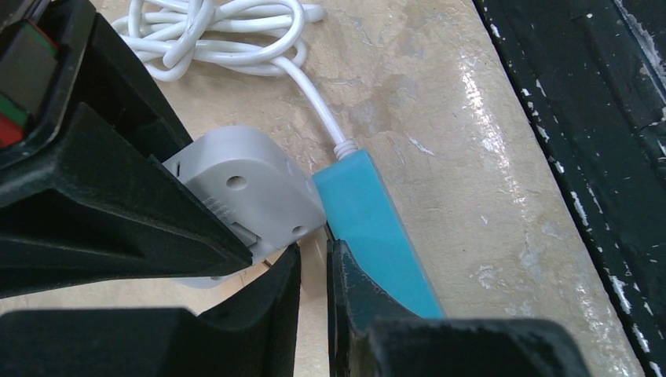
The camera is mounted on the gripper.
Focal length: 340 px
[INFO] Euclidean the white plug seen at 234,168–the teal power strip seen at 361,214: 0.071 meters
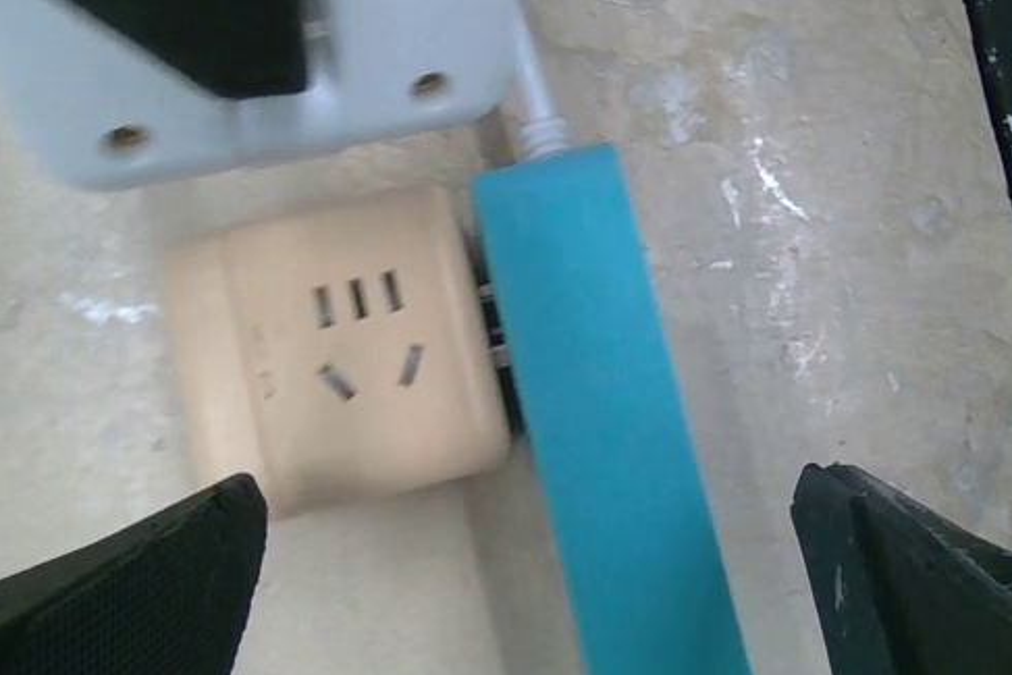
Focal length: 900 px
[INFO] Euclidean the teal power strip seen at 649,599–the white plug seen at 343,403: 0.068 meters
